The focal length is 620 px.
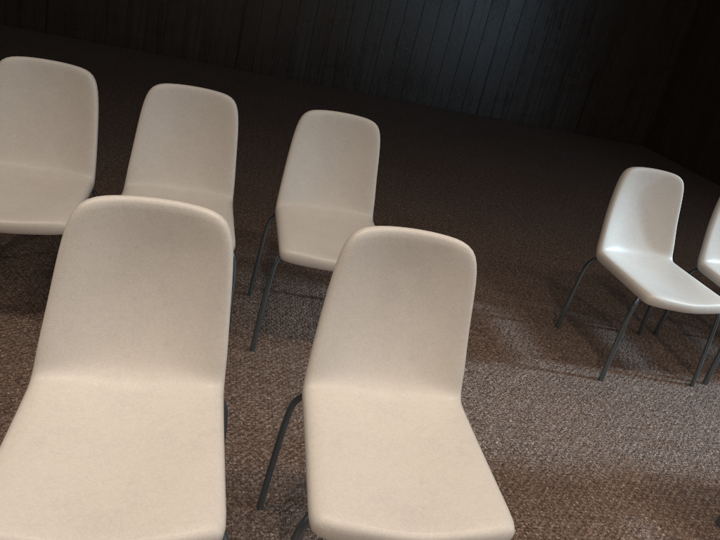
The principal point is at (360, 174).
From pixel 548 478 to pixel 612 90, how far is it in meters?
7.27

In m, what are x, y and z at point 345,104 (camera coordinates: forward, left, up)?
(7.03, 0.16, 0.80)

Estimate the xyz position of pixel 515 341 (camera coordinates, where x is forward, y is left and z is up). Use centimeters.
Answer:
(296, -74, -80)

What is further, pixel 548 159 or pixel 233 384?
pixel 548 159

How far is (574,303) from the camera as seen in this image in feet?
11.5

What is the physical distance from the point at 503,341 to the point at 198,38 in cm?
564

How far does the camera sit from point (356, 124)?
2.67 m

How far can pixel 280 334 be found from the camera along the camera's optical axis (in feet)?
8.47

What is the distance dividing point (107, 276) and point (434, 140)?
515 centimetres

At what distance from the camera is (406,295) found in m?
1.65

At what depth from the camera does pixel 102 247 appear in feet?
4.66

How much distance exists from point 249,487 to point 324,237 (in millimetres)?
969

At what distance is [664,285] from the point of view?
2829mm

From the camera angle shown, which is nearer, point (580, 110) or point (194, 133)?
point (194, 133)

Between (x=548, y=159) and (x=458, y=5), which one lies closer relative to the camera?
(x=548, y=159)

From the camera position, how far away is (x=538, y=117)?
8424 millimetres

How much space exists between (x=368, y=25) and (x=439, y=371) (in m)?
6.38

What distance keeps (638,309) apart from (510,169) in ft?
8.28

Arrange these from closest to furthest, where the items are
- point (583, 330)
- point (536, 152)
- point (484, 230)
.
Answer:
point (583, 330)
point (484, 230)
point (536, 152)

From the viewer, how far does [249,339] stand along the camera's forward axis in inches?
98.5

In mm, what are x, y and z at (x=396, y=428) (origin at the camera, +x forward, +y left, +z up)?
(1542, -92, -635)

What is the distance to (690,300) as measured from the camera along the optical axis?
2.71m

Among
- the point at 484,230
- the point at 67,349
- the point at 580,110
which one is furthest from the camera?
the point at 580,110
